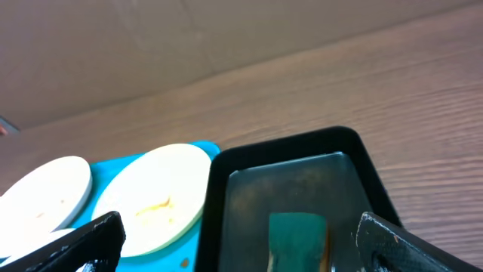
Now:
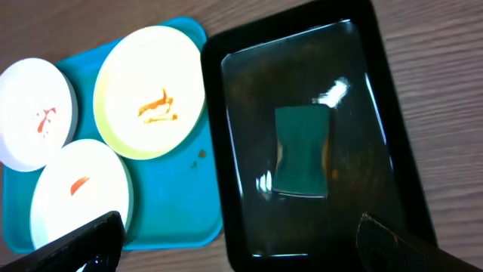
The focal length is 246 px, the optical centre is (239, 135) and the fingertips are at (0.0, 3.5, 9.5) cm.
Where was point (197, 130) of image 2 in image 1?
[187, 237]
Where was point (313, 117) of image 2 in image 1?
[307, 224]
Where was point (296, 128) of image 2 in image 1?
[289, 234]
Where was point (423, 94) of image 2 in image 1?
[427, 221]
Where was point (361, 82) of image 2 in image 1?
[360, 204]
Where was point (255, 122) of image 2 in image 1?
[249, 234]
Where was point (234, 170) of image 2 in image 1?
out of view
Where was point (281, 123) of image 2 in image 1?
[273, 228]
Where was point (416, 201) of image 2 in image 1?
out of view
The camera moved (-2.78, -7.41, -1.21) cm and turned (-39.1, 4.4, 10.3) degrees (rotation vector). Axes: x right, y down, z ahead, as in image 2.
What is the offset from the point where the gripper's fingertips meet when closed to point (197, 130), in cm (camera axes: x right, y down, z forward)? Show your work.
In image 1: (187, 237)
Lens distortion: small
Without the rotation = (187, 237) rotated by (39.1, -4.4, -10.3) degrees = (173, 72)
Disparity in y = 72 - 130 = -58 px
Pixels from centre = 72 - 135 = -63 px
Depth = (focal length * move down - pixels from centre * move ahead) / disparity = (246 * (-7.41) - (-63) * (-1.21)) / (-58) = (-1822.86 - 76.23) / (-58) = -1899.09 / (-58) = 32.7 cm
Right of the camera = (x - centre x) * depth / focal length = (197 - 239) * 32.7 / 246 = -5.6 cm
Down from the camera = (y - centre y) * depth / focal length = (130 - 135) * 32.7 / 246 = -0.7 cm
Offset = (right, down, depth) - fingertips = (-5.6, -0.7, 32.7) - (0.0, 3.5, 9.5) = (-5.6, -4.2, 23.2) cm
Between the fingers? no
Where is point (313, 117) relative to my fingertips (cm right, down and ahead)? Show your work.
In image 1: (307, 224)
Lens distortion: small
Without the rotation = (307, 224) rotated by (39.1, -4.4, -10.3) degrees = (286, 38)
Disparity in y = 38 - 117 = -79 px
Pixels from centre = 38 - 135 = -97 px
Depth = (focal length * move down - pixels from centre * move ahead) / disparity = (246 * (-7.41) - (-97) * (-1.21)) / (-79) = (-1822.86 - 117.37) / (-79) = -1940.23 / (-79) = 24.6 cm
Right of the camera = (x - centre x) * depth / focal length = (313 - 239) * 24.6 / 246 = 7.4 cm
Down from the camera = (y - centre y) * depth / focal length = (117 - 135) * 24.6 / 246 = -1.8 cm
Offset = (right, down, depth) - fingertips = (7.4, -1.8, 24.6) - (0.0, 3.5, 9.5) = (7.4, -5.3, 15.1) cm
Between the fingers? no
